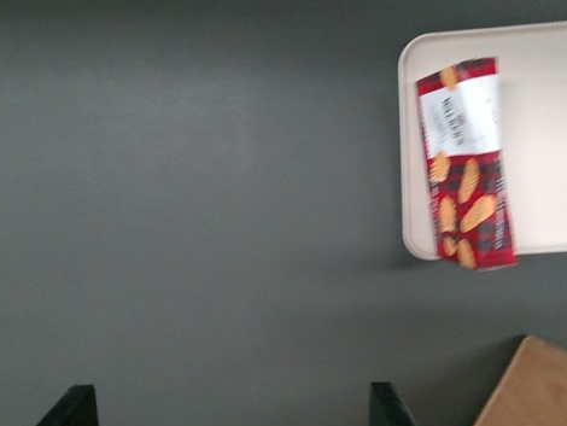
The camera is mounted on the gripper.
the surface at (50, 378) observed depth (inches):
24
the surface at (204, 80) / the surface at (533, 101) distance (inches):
15
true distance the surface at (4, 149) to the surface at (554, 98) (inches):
27
